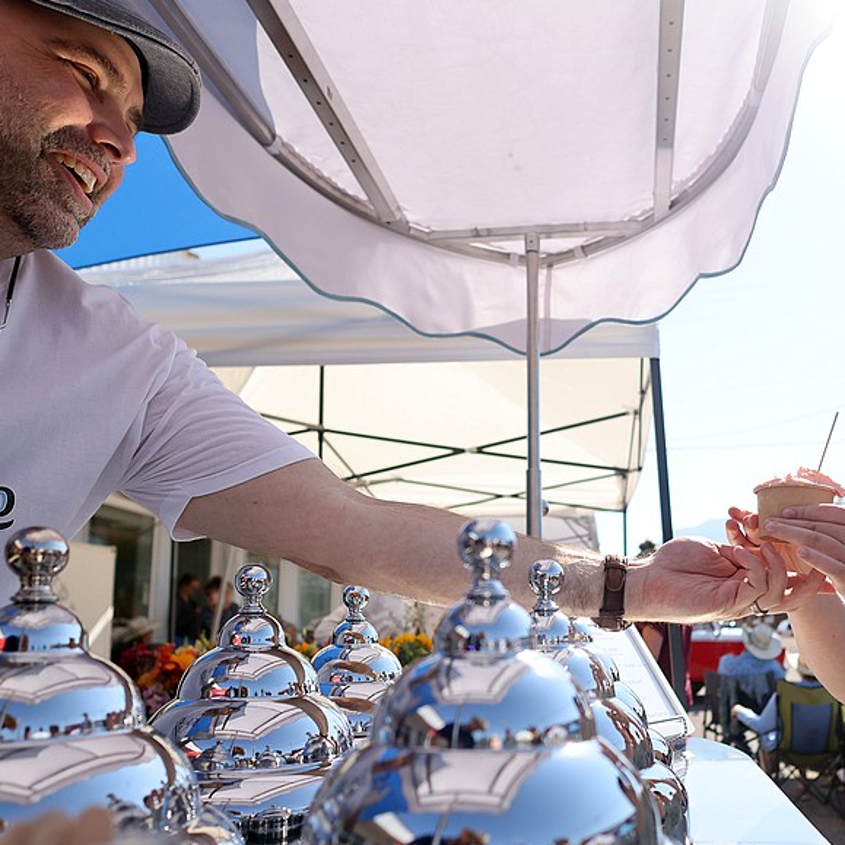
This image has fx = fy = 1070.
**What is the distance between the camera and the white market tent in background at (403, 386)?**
About 378.7 centimetres.

